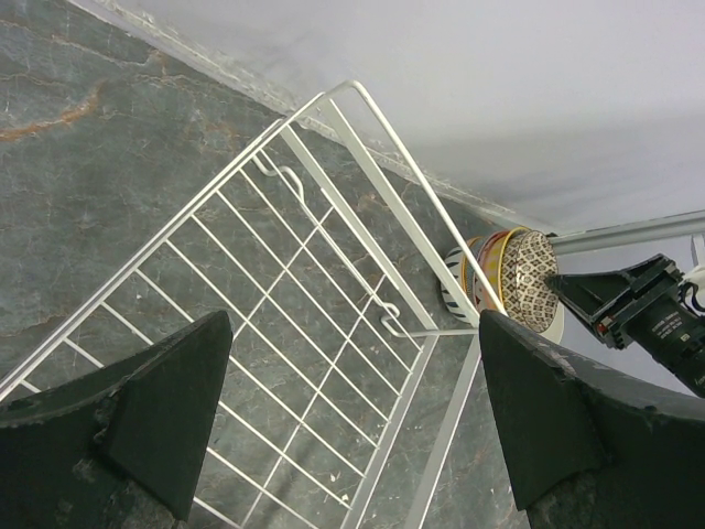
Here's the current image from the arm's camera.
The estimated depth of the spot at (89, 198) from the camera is 28.6 centimetres.
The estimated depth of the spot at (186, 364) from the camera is 11.2 centimetres.
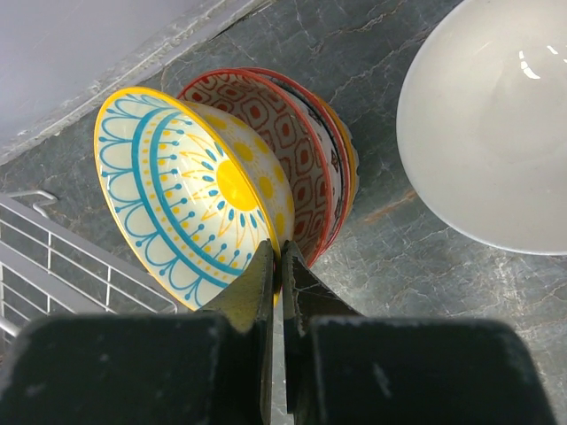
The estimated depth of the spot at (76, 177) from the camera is 37.0 centimetres.
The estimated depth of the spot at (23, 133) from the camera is 34.6 centimetres.
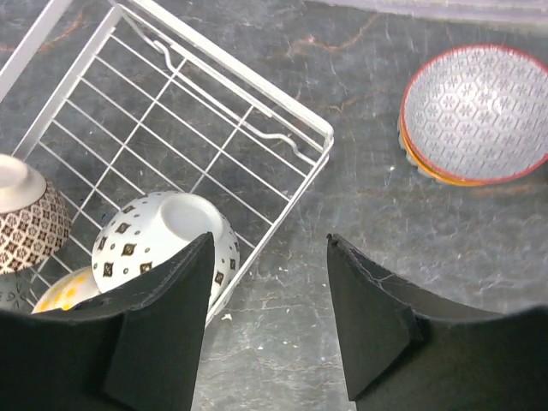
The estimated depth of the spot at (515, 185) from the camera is 32.1 centimetres.
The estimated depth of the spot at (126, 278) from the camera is 22.0 centimetres.
